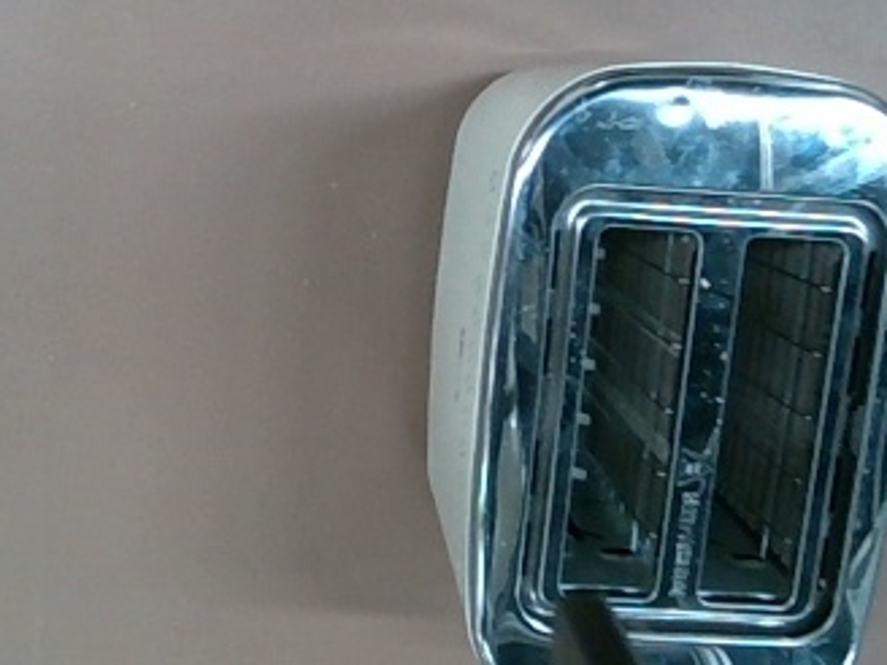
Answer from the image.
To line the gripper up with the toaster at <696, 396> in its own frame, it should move 146 mm right and 22 mm down.
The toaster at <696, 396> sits 255 mm from the gripper's fingertips.
